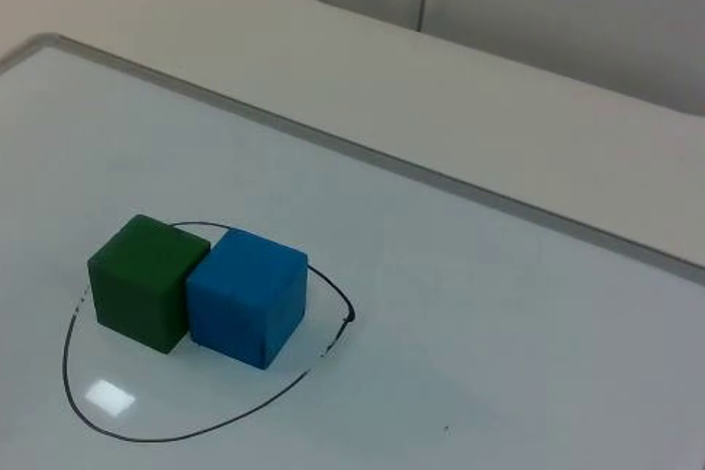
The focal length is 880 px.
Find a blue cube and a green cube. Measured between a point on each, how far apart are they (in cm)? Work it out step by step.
Blue cube: at (247, 290), depth ≈ 46.1 cm
Green cube: at (139, 269), depth ≈ 47.5 cm
Gap in the image plane ≈ 5.9 cm
Depth gap = 47.5 - 46.1 = 1.4 cm
Straight-line distance = sqrt(gap in the image plane^2 + depth gap^2) = sqrt(5.9^2 + 1.4^2) = 6.1 cm
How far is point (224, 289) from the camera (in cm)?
46.2
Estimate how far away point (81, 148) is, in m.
0.637
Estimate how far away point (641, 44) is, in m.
0.696
